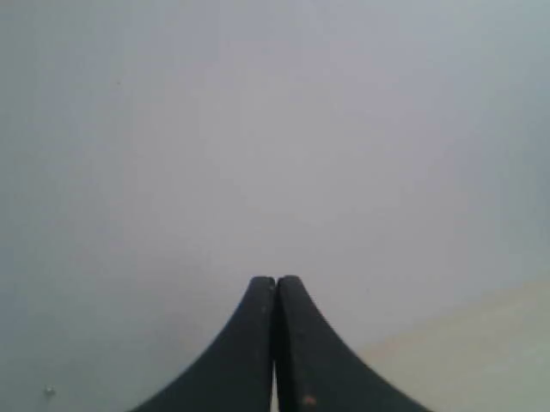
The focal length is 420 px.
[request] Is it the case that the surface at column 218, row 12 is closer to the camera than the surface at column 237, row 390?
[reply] no
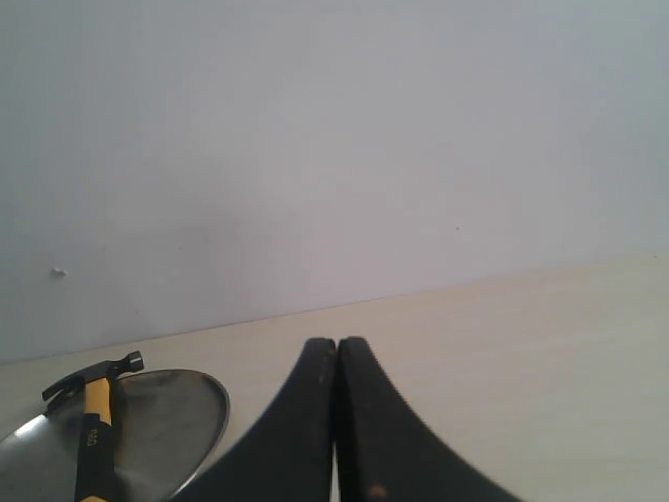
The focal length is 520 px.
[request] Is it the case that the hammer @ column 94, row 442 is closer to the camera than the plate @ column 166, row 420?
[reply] yes
